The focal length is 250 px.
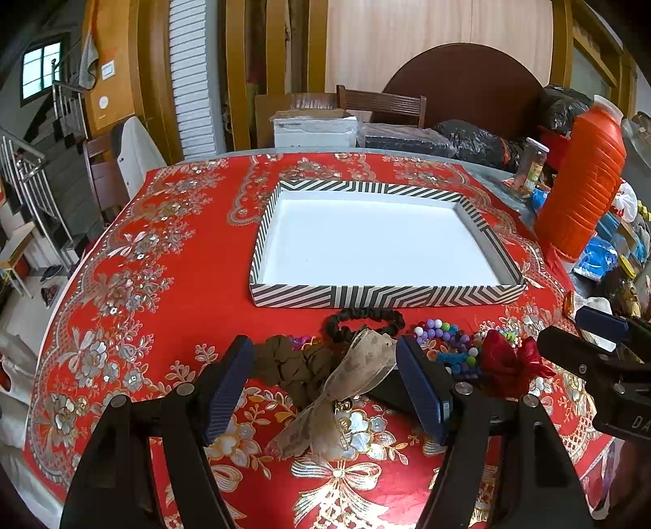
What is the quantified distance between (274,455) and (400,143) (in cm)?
79.7

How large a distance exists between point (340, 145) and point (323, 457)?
2.501 feet

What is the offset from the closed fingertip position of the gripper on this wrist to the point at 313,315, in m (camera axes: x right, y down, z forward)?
(-0.012, 0.007, 0.121)

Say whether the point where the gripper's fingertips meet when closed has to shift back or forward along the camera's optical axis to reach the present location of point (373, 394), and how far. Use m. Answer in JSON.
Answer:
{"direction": "forward", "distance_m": 0.043}

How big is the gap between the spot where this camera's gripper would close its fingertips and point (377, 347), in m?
0.048

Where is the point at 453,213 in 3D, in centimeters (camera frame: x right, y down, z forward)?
(23.0, -10.8, 40.4)

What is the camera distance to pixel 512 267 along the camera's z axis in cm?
26.9

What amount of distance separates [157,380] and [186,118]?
1179mm

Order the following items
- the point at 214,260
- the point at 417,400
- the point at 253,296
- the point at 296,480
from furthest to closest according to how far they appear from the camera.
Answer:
the point at 214,260 → the point at 253,296 → the point at 296,480 → the point at 417,400

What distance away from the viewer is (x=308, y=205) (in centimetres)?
39.3

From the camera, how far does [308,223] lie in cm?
35.9

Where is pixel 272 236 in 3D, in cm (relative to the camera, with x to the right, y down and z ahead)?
(-7.2, -5.0, 33.0)

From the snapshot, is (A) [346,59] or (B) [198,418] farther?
(A) [346,59]

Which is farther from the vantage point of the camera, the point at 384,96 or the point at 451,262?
the point at 384,96

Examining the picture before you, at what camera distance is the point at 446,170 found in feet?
1.869

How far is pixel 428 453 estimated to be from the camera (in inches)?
6.04

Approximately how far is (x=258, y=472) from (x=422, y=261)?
0.298 metres

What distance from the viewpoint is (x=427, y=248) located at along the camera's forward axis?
0.330 m

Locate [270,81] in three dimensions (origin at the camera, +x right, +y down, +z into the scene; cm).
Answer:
(-23.6, -81.4, 81.4)

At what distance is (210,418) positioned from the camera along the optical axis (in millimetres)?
63

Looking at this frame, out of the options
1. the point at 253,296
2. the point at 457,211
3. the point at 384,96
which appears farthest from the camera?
the point at 384,96

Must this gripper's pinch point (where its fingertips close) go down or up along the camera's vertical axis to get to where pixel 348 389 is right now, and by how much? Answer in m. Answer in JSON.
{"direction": "down", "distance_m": 0.045}

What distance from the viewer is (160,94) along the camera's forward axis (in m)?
0.716

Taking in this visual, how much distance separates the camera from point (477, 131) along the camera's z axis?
0.735 metres

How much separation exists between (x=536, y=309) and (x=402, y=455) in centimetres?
27.6

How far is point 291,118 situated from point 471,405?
77.2 cm

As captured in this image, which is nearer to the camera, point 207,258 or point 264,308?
point 264,308
